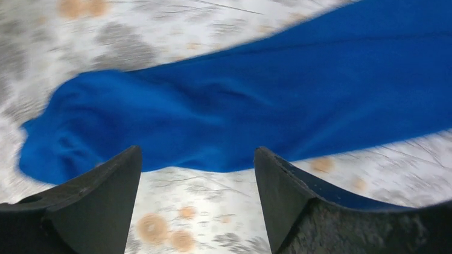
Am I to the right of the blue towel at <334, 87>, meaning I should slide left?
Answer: No
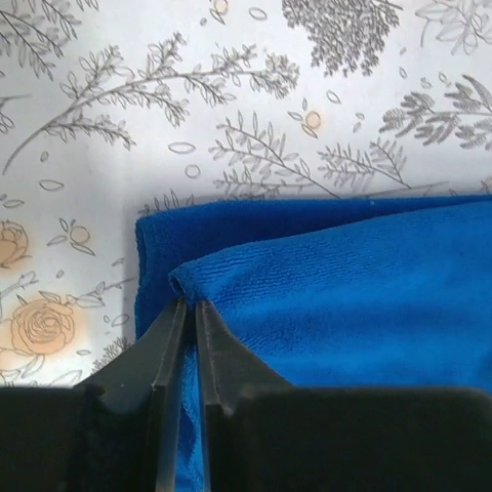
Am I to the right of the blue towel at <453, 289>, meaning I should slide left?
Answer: No
